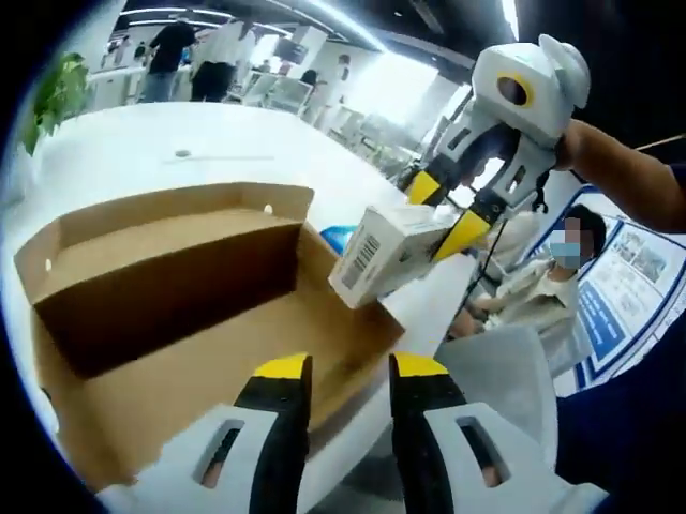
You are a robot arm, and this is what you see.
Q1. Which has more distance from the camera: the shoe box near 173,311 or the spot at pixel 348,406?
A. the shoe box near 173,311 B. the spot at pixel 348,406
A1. B.

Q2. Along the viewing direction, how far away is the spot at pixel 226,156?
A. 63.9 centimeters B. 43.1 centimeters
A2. B.

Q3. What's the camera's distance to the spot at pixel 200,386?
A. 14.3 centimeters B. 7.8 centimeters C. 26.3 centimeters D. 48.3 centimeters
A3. A.

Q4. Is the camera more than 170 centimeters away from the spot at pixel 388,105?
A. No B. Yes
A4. B.

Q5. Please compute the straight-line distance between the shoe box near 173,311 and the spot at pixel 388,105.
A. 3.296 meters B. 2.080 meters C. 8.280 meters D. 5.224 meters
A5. D.

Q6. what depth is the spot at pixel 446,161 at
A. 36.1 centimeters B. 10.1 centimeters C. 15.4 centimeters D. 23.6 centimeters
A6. C.

